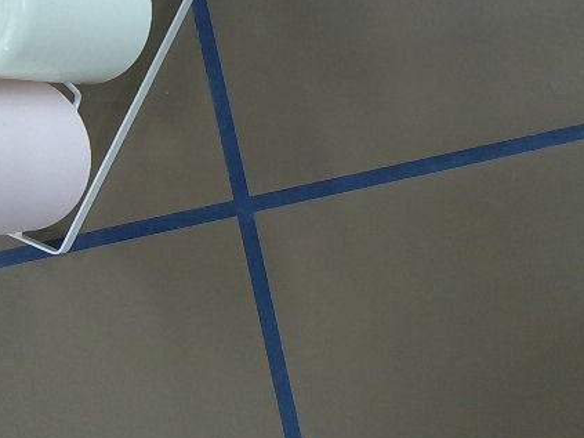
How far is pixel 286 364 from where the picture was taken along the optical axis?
1.292 feet

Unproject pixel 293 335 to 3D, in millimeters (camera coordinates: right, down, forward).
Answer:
(1, 71, 394)

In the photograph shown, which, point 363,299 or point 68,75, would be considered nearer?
point 68,75

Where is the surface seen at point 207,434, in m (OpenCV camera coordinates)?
(-0.051, 0.129, 0.392)

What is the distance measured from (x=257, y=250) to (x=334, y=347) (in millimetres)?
76

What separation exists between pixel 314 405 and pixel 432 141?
0.178 meters

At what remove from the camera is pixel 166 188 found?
394mm

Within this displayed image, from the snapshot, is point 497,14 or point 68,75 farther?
point 497,14

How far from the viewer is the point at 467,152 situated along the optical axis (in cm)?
39.9

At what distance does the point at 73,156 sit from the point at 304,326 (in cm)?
17.5

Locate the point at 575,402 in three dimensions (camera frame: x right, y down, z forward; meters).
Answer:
(0.175, 0.113, 0.398)

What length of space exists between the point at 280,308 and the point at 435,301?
0.095m

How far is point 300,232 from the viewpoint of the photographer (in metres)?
0.395

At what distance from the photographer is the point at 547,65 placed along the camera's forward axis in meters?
0.401

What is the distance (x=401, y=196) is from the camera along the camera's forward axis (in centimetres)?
39.7

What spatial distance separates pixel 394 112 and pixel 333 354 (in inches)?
6.06

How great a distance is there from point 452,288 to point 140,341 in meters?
0.193

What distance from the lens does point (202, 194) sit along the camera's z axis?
39.4 cm

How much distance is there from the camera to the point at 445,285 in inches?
15.63

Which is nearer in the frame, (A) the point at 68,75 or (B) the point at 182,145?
(A) the point at 68,75

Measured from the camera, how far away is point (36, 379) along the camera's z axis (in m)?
0.389
